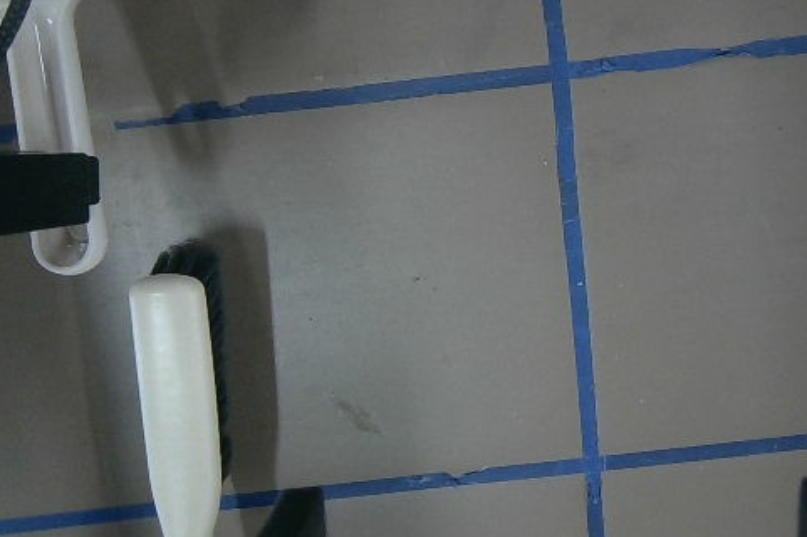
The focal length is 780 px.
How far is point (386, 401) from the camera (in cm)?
47.2
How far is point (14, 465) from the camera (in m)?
0.477
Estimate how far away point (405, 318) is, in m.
0.461
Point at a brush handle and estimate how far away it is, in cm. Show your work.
Position in the image: (168, 304)
Edge pixels: (144, 437), (217, 429)
Size in the image = sqrt((217 - 144)^2 + (437 - 429)^2) = 73 px
Real size ≈ 3.8 cm
Distance from the camera = focal length * real size / size in the image = 780 * 3.8 / 73 = 40.6 cm
